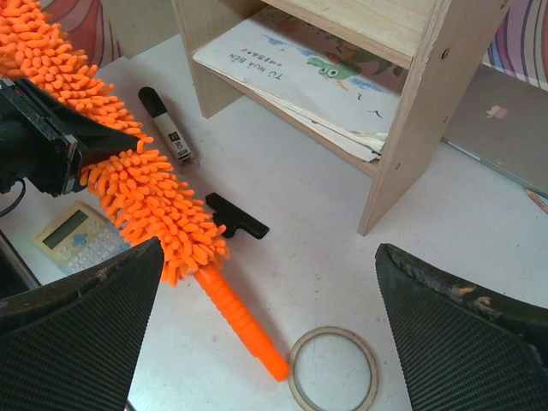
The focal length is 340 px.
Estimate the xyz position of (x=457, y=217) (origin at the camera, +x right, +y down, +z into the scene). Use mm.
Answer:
(248, 12, 453)

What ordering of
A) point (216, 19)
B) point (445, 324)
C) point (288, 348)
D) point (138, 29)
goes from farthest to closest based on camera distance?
point (138, 29)
point (216, 19)
point (288, 348)
point (445, 324)

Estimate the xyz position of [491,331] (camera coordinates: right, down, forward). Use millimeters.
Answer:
(47, 26, 72)

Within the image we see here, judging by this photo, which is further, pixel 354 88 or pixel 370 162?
pixel 354 88

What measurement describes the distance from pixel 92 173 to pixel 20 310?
29.1cm

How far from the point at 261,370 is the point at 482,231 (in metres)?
0.330

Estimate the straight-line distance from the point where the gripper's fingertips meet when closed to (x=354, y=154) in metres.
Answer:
0.231

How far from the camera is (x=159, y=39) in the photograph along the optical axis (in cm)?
69.2

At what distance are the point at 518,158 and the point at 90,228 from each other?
60.8 cm

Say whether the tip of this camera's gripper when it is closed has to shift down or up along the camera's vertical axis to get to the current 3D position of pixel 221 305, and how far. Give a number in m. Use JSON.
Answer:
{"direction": "down", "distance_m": 0.078}

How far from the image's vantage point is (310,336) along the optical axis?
37.5 cm

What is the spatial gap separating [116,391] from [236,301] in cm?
23.5

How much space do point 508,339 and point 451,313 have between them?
0.021 meters

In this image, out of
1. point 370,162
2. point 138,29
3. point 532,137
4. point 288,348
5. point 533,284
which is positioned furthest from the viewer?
point 138,29

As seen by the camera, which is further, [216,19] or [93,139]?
[216,19]

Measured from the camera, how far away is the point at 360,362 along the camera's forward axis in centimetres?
36.1

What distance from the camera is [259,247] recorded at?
43.9 cm

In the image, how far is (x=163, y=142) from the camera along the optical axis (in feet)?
1.697

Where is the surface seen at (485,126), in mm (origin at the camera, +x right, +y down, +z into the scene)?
(333, -130, 526)

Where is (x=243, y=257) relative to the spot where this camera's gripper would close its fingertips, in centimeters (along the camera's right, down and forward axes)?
(-3.6, 4.4, 28.4)

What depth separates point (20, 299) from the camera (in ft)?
0.271

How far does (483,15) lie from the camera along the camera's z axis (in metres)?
0.261

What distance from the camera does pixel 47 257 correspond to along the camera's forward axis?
0.441 m

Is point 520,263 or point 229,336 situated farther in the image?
point 520,263

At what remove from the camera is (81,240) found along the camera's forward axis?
435mm

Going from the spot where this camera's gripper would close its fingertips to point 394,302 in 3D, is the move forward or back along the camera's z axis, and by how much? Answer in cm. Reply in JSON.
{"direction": "back", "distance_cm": 2.2}

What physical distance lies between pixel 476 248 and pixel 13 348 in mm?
477
